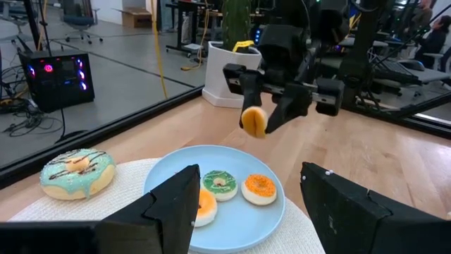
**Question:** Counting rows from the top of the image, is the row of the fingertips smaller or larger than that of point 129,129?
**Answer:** Larger.

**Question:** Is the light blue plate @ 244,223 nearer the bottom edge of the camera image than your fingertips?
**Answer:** Yes.

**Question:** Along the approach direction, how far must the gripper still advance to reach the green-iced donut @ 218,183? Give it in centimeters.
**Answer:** 17.6 centimeters.

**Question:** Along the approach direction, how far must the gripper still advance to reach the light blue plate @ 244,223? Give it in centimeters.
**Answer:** 13.1 centimeters.

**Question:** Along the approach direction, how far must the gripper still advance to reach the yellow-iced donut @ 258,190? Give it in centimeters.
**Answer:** 16.6 centimeters.

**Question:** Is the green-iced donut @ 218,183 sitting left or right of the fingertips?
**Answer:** Left.

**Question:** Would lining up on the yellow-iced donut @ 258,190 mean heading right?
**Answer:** Yes.

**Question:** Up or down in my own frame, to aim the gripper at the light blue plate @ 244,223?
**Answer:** Down.

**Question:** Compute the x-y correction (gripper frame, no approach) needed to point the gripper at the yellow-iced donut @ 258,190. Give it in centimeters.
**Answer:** 3.2 centimeters to the right, then 12.7 centimeters down.

